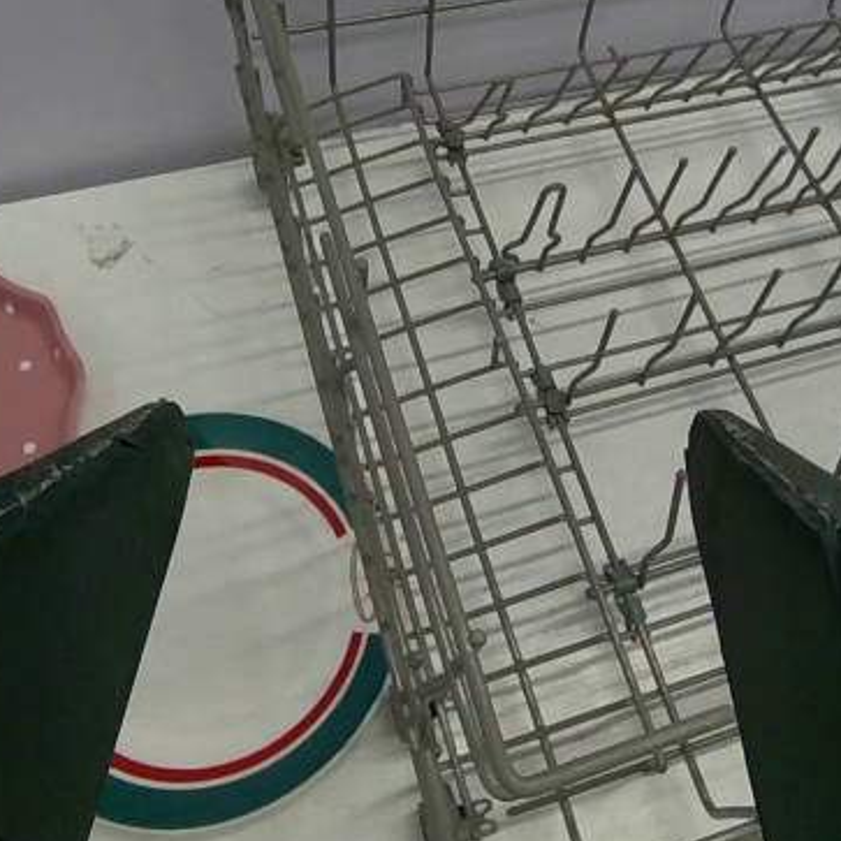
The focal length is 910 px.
So is the teal-and-red-rimmed round plate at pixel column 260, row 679 left of the fingers, or right of them?
left
How far should I advance the hand so its fingertips are level with the teal-and-red-rimmed round plate (inches)?
2.4 in
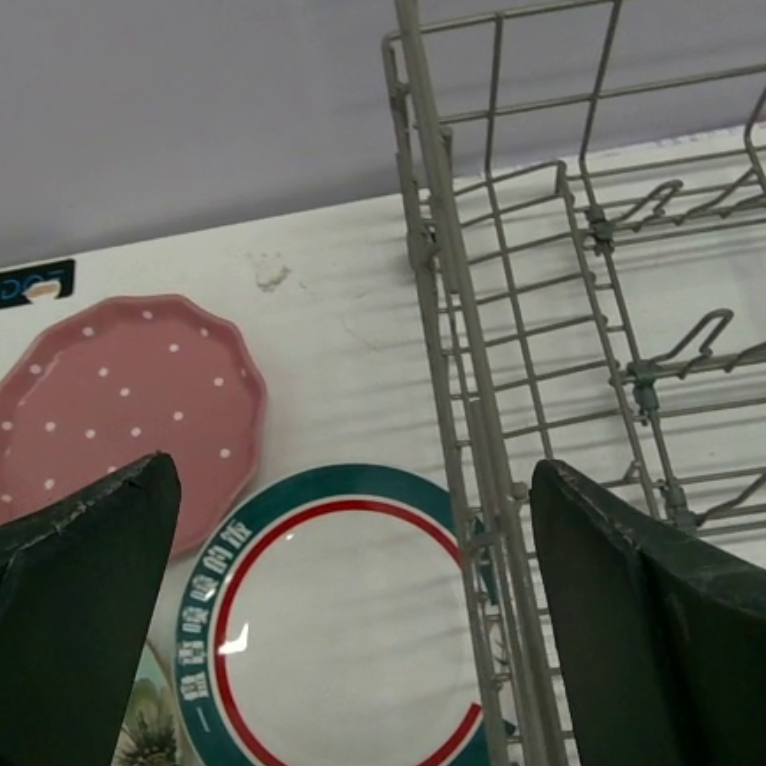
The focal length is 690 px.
So is the teal-and-red-rimmed round plate at pixel column 324, row 670 left of the fingers, or right of them?
left
How far should I advance the hand so its fingertips are level with the pink dotted plate at pixel column 136, row 377 (inches)?
8.8 in
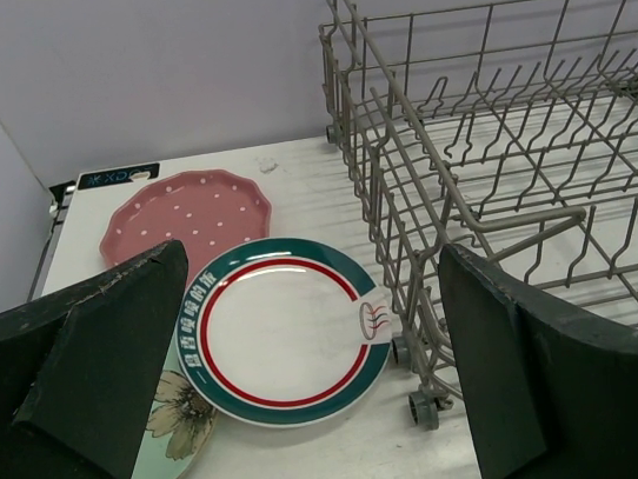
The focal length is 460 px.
So is the pink dotted plate at pixel column 213, row 211 left of the fingers, or right of them?
left
How far should I advance the hand so its fingertips are level with the teal-and-red-rimmed round plate at pixel column 284, row 325 (inches)?
4.3 in
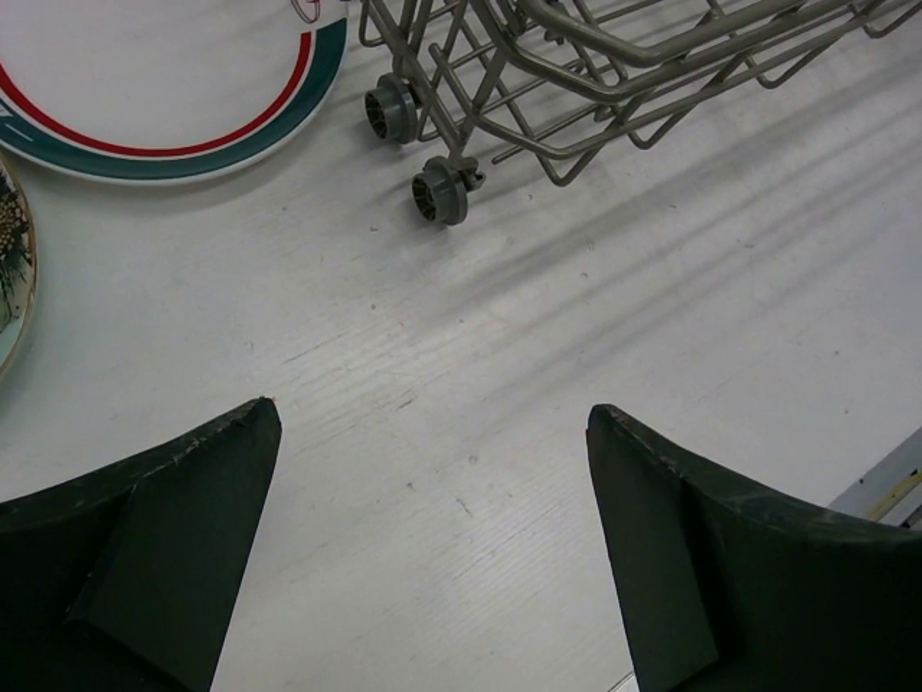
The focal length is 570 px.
So is the teal-and-red-rimmed plate at pixel column 141, row 92 left of the fingers, or right of them?
left
How far should I advance the hand so its fingertips are level with the teal-and-red-rimmed plate at pixel column 141, row 92 (inches)?
7.9 in
